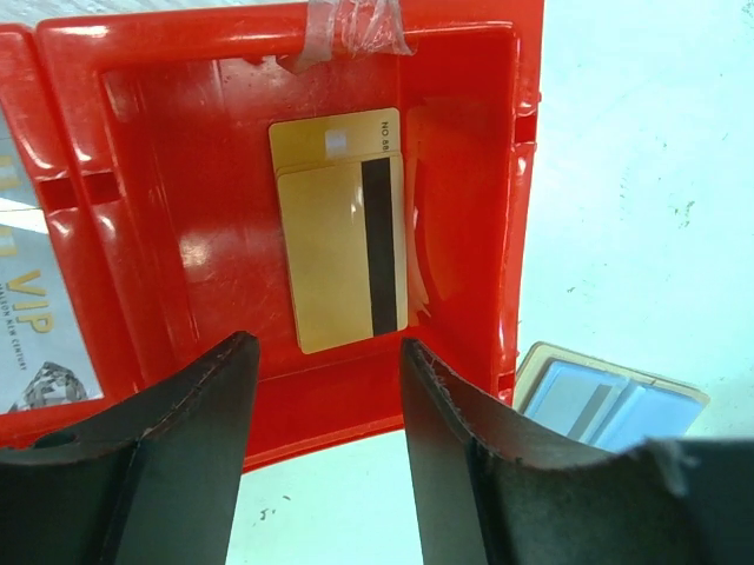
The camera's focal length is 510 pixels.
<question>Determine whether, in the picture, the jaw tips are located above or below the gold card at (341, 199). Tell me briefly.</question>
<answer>In the picture, the jaw tips are below the gold card at (341, 199).</answer>
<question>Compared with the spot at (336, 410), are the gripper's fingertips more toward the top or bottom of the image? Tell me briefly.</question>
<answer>The gripper's fingertips are closer to the top edge than the spot at (336, 410).</answer>
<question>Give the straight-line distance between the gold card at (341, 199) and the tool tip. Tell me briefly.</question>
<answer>The separation between the fingertips and the gold card at (341, 199) measures 85 mm.</answer>
